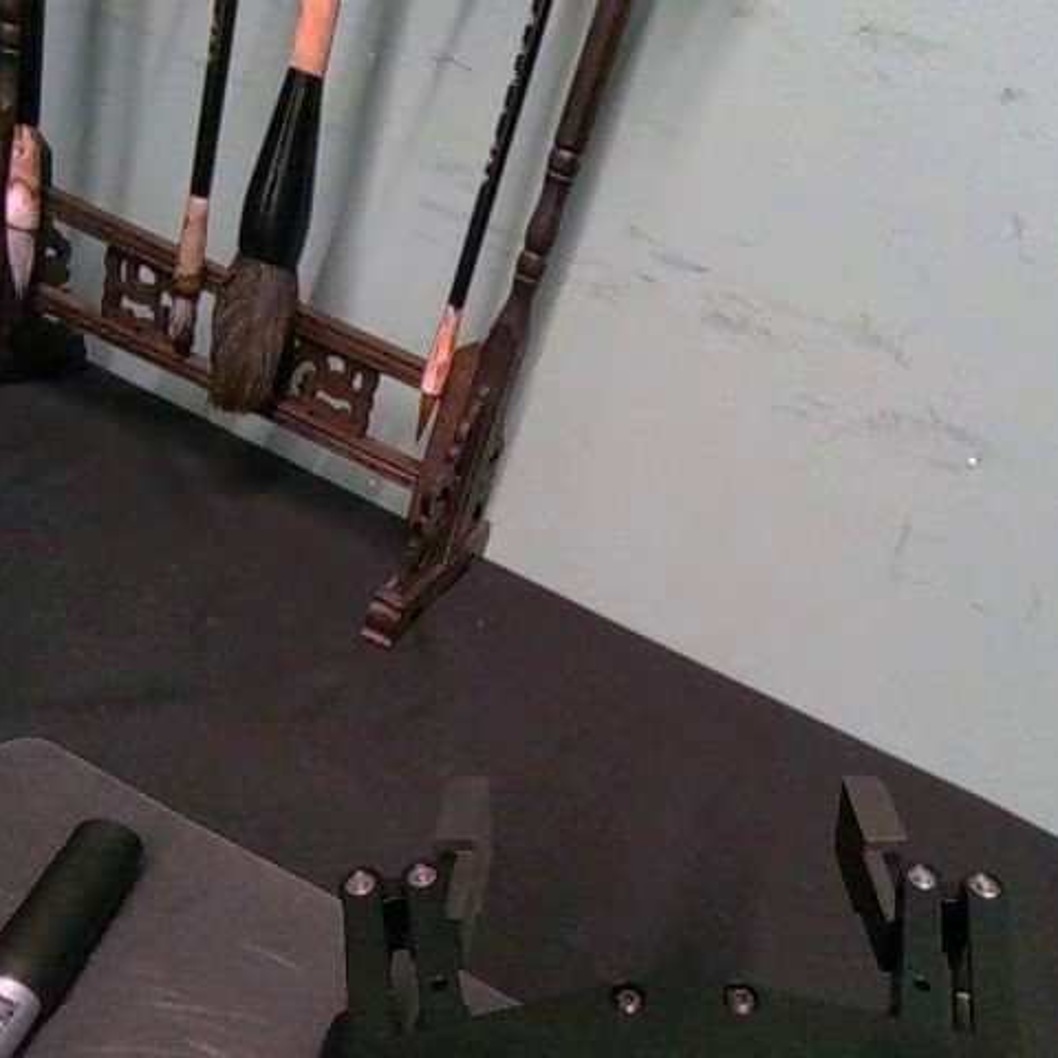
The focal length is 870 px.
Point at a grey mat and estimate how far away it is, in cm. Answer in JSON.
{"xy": [201, 929], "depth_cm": 23.3}
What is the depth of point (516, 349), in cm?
34.7
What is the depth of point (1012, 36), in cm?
30.6
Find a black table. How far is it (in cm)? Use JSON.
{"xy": [258, 620], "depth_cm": 34.9}
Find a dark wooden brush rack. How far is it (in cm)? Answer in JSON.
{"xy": [488, 422], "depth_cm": 35.9}
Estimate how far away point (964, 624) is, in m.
0.39
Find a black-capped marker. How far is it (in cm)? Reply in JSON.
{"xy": [34, 946], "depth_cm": 19.8}
